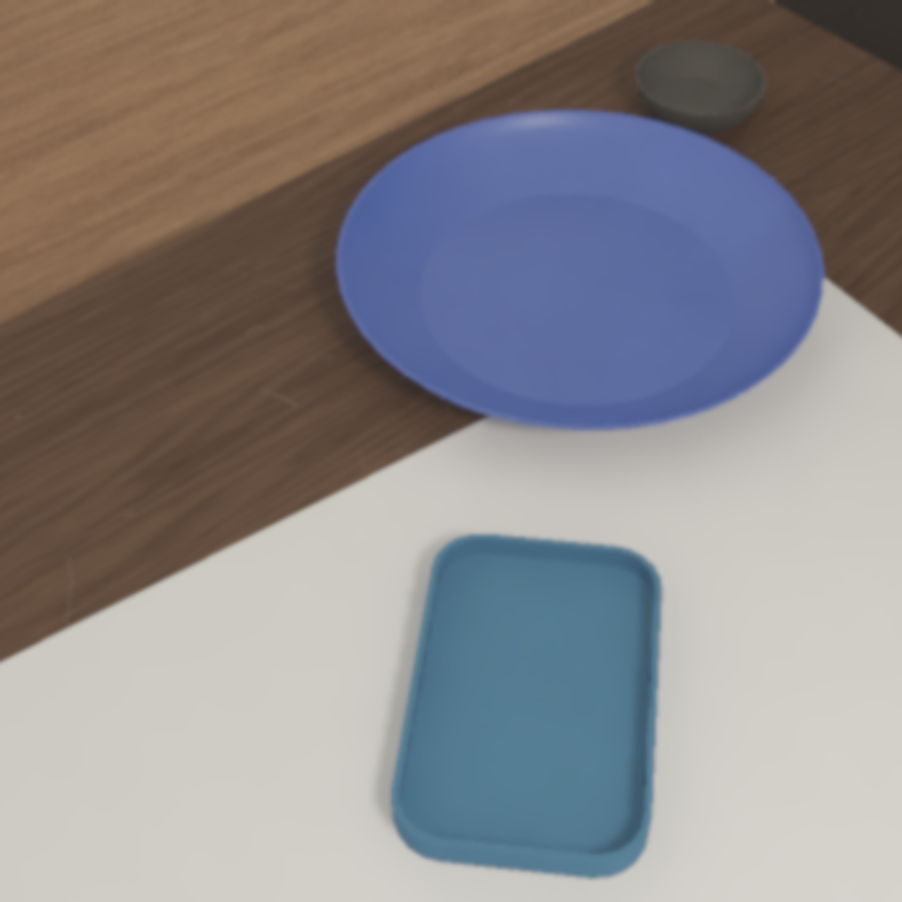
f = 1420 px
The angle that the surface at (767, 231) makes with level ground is 34 degrees.
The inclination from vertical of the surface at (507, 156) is 57 degrees.
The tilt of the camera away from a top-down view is 42 degrees.
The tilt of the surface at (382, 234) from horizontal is 34 degrees.
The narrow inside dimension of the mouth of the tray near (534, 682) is 8 cm.
